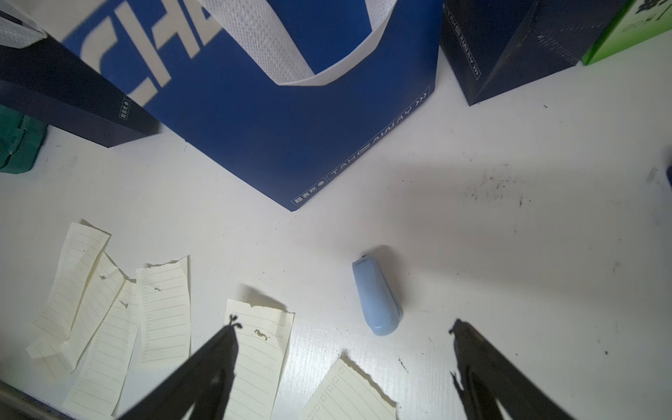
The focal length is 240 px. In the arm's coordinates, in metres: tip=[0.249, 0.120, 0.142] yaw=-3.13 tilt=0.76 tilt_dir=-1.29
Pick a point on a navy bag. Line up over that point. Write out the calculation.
Navy bag: pixel (283, 92)
Going straight down, the gripper lands at: (373, 306)
Gap right in the image ≈ -0.045 m
Gap up in the image ≈ 0.131 m
Image right, in the arm's axes = (cos(yaw), sin(yaw)) = (cos(-3.13), sin(-3.13)) = (-1.000, -0.012)
Image up, in the arm's axes = (-sin(yaw), cos(yaw)) = (0.012, -1.000)
Move = gap right · image right + gap up · image up = -0.045 · (-1.000, -0.012) + 0.131 · (0.012, -1.000) = (0.047, -0.130) m
Target = tip + move = (0.249, 0.120) + (0.047, -0.130) = (0.296, -0.010) m
Length of the move = √(0.047² + (-0.130)²) = 0.138 m
Lined up before the move (within 0.02 m)? 0.138 ≥ 0.02, so no
